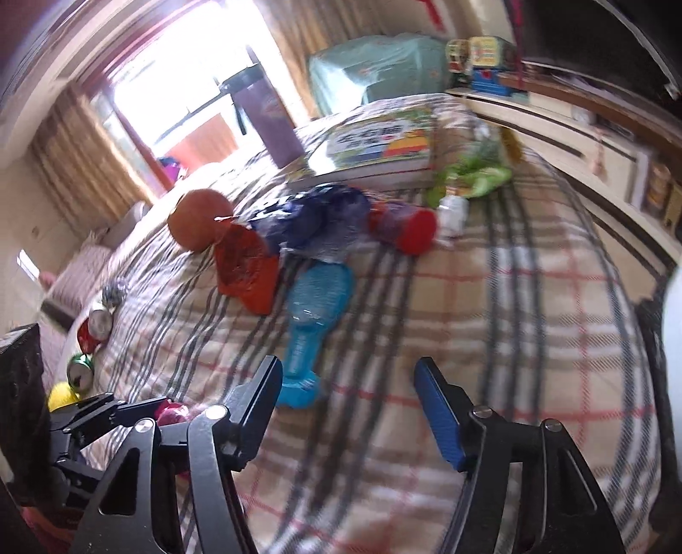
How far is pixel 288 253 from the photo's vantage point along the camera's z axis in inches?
8.66

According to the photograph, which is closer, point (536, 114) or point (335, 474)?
point (335, 474)

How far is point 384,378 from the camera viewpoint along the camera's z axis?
12.3 centimetres

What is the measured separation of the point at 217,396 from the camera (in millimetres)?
155

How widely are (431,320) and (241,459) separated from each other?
0.111 meters

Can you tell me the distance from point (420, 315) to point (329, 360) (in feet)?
0.183

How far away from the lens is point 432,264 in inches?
6.26

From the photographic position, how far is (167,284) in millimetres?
295

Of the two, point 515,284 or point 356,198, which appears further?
point 356,198

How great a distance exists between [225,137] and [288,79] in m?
1.637

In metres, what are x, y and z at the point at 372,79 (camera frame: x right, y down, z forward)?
(0.155, -1.248, 1.149)

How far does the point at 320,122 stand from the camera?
0.489m

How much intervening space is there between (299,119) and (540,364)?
8.289ft

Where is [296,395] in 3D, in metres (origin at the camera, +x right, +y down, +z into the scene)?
(-0.025, 0.052, 0.124)

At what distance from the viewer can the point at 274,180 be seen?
0.346 metres

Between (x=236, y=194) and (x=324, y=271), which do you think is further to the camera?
(x=236, y=194)

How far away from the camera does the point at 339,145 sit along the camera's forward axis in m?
0.292
